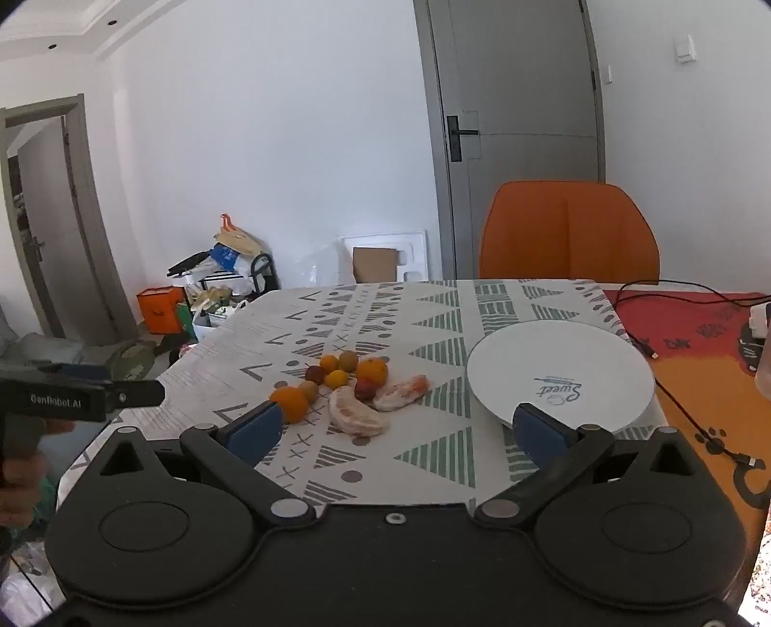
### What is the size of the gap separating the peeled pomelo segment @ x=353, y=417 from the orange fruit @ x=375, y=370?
Approximately 1.4 cm.

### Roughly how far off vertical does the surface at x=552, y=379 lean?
Approximately 89°.

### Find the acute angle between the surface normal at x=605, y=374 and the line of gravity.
Approximately 25°.

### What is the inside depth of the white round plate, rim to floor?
Approximately 3.3 cm.

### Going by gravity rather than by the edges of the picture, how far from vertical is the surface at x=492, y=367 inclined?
Approximately 52°.

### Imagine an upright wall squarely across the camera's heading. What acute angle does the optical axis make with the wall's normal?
Approximately 28°.

